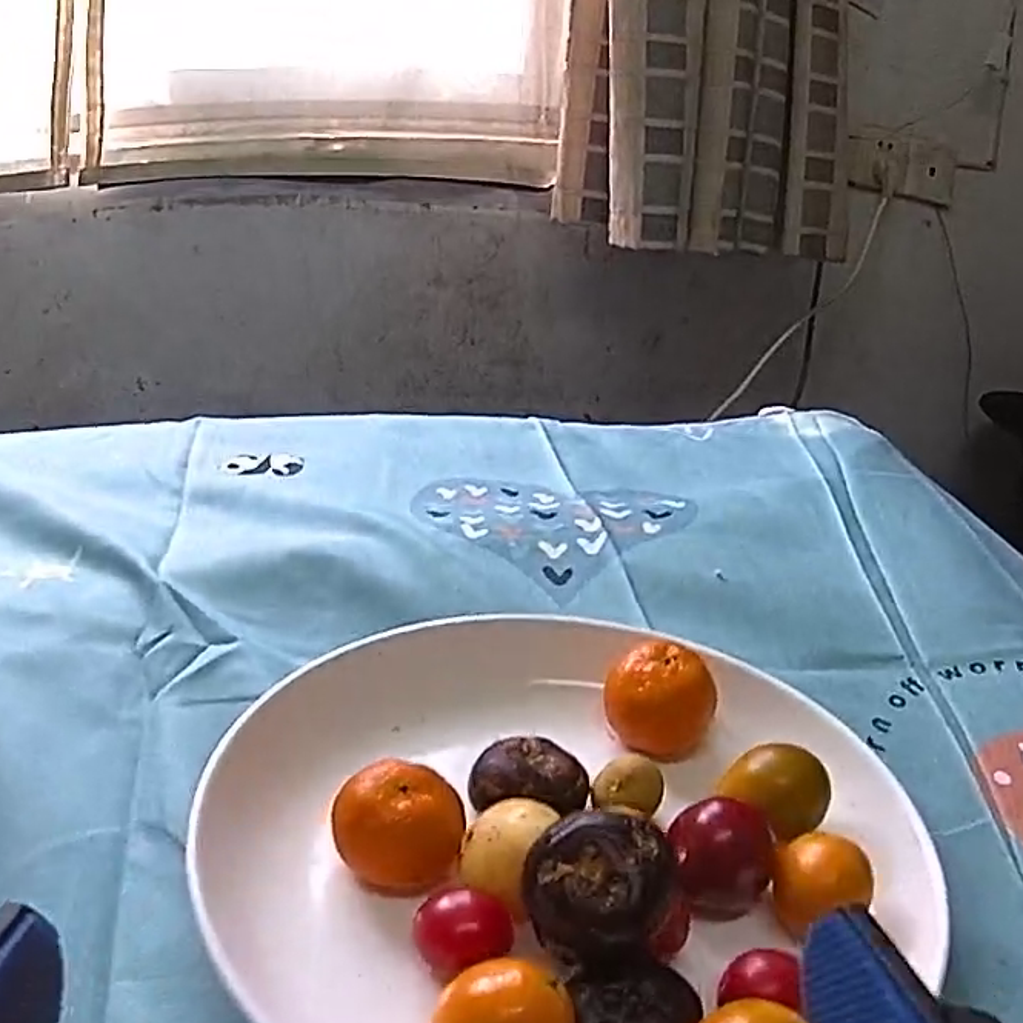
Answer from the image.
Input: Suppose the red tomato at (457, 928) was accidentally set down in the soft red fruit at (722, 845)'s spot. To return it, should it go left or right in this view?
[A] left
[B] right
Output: [A] left
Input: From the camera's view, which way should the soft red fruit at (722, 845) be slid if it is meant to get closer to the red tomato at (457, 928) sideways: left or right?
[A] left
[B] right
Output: [A] left
